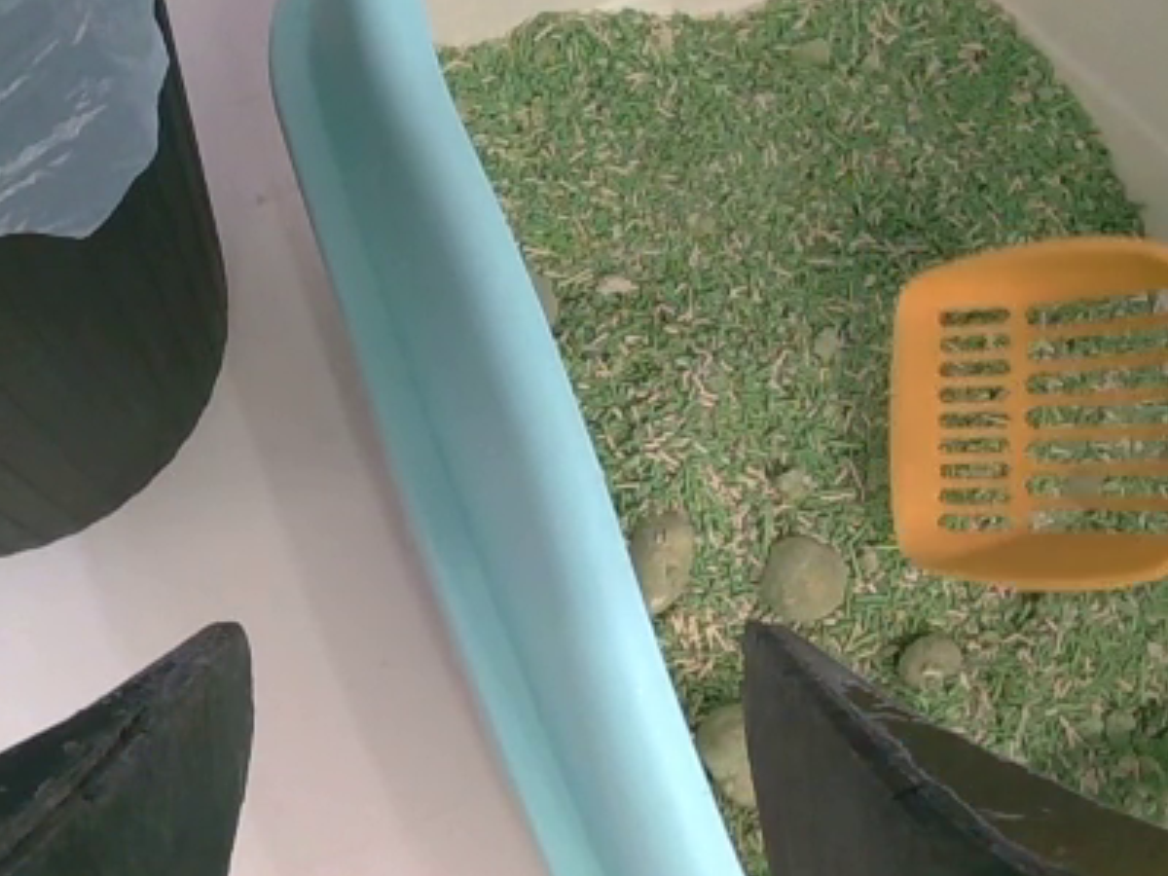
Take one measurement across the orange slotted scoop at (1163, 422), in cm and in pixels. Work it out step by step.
Actual span ~ 9.2 cm
Endpoints: (1163, 246), (1163, 576)
Span in the image = 576 - 246 = 330 px
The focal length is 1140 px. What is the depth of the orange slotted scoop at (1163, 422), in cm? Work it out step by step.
Depth = focal length * actual span / span in the image = 1140 * 9.2 / 330 = 31.8 cm
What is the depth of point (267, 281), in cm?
43.8
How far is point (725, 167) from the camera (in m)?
0.444
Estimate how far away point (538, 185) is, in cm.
43.7
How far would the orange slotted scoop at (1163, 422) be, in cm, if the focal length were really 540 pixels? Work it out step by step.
Depth = focal length * actual span / span in the image = 540 * 9.2 / 330 = 15.1 cm
